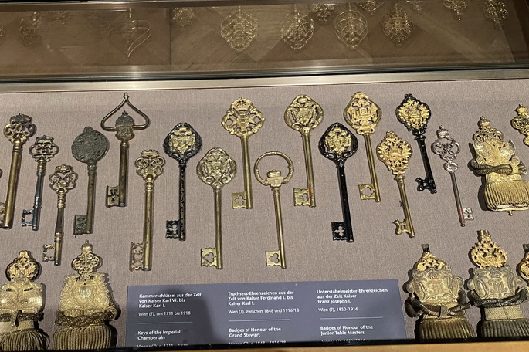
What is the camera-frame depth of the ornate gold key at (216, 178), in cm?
67.7
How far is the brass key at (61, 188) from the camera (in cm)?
67.3
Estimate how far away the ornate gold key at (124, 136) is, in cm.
70.1
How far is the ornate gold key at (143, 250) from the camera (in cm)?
66.0
